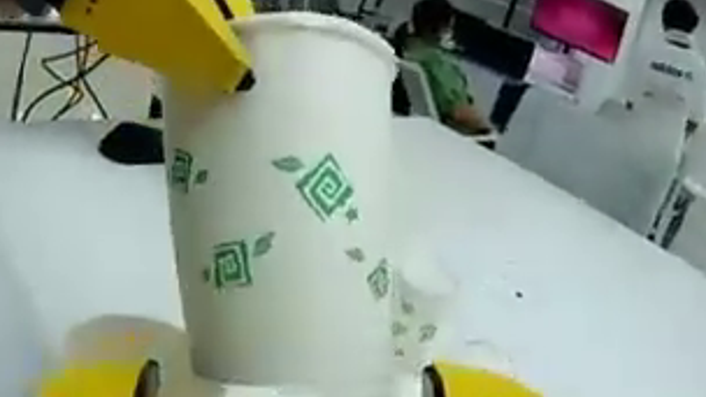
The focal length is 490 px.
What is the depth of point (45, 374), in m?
0.247
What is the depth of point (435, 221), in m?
0.647
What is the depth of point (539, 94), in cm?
110.7
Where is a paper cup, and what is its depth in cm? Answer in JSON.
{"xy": [275, 165], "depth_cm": 10.6}
